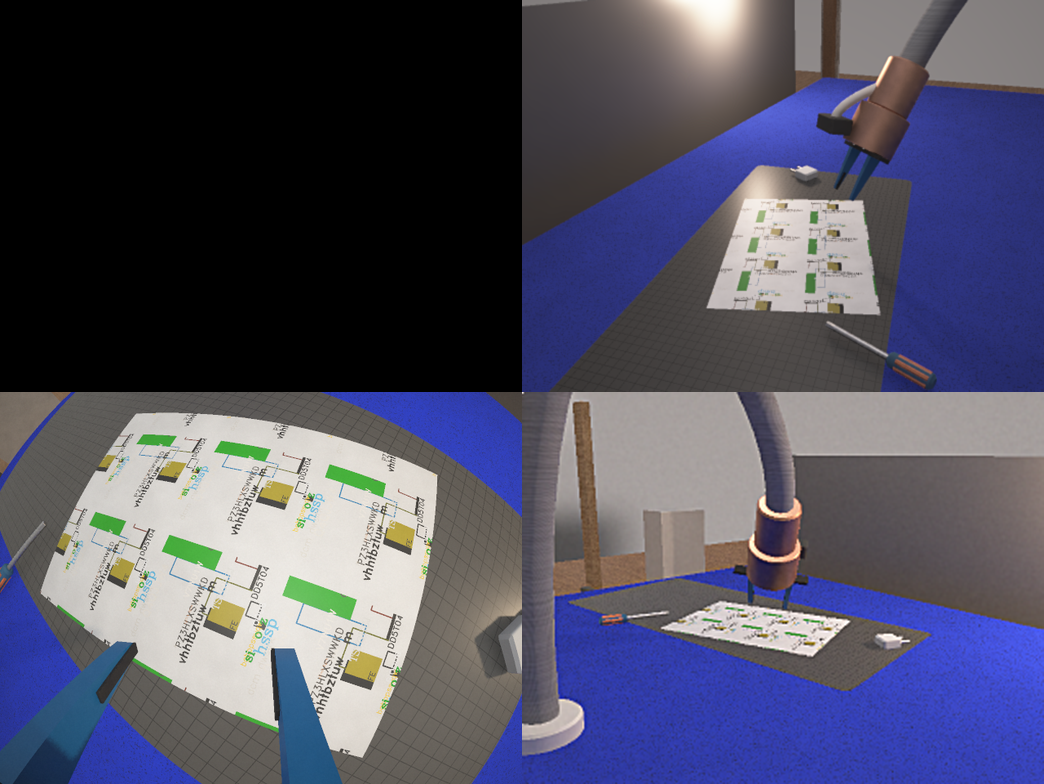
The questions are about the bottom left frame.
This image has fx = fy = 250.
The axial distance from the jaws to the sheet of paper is 77 millimetres.
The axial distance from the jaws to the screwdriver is 103 millimetres.
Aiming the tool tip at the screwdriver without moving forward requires 259 millimetres to the left and 10 millimetres up.
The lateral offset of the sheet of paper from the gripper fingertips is 17 millimetres to the right.
